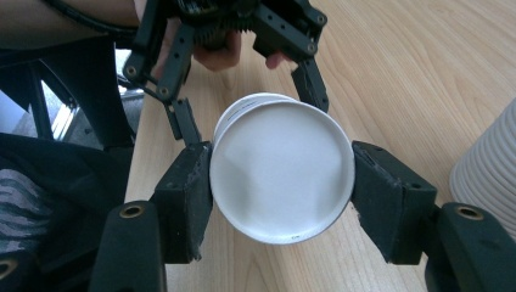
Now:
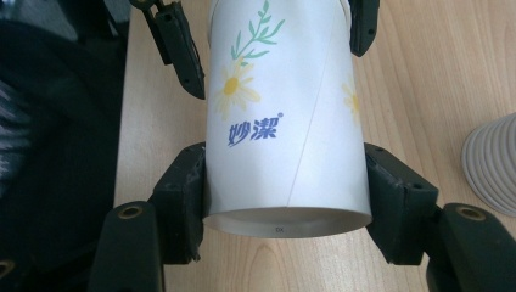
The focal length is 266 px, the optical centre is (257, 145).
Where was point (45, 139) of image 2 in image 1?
[60, 229]
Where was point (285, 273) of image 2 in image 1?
out of view
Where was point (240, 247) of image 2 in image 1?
out of view
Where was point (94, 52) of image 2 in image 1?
[114, 156]
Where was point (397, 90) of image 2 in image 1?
[370, 141]
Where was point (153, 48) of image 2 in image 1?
[156, 138]
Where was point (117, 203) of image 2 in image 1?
hidden
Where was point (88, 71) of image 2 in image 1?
[106, 169]
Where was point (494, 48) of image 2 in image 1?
[450, 96]
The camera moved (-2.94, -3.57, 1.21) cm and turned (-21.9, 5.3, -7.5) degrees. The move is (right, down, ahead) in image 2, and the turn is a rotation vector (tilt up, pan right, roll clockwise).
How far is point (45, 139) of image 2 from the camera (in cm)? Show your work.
Match in image 1: (60, 229)
Lens distortion: small
With the camera's turn undone = (60, 229) rotated by (21.9, -5.3, 7.5) degrees = (22, 98)
Disparity in y = 98 - 139 = -41 px
Pixels from centre = 98 - 145 = -47 px
Depth = (focal length × move down - pixels from centre × move ahead) / disparity = (266 × (-3.57) - (-47) × 1.21) / (-41) = (-949.62 - (-56.87)) / (-41) = -892.75 / (-41) = 21.8 cm
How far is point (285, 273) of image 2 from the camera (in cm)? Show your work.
Match in image 1: out of view, so can't triangulate
Depth ≈ 17.0 cm
